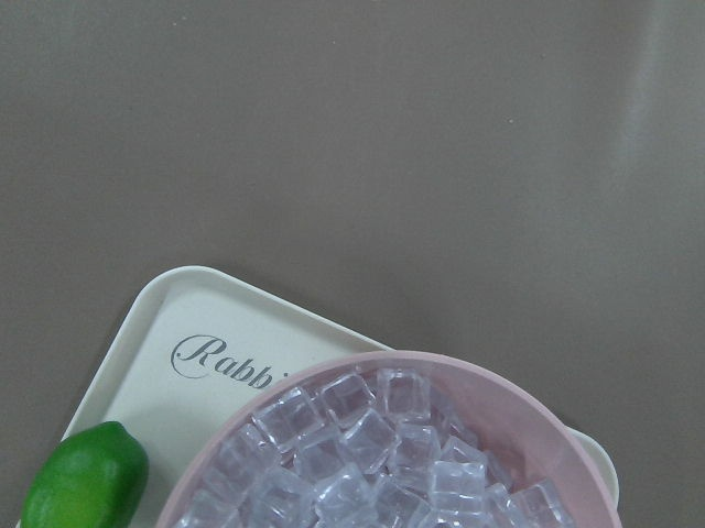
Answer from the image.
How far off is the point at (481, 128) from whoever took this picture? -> Approx. 13.7 inches
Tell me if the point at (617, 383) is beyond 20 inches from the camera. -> No
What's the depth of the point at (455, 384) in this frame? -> Approx. 9.4 inches
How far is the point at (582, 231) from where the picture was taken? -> Approx. 13.6 inches
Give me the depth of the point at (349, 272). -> Approx. 12.7 inches
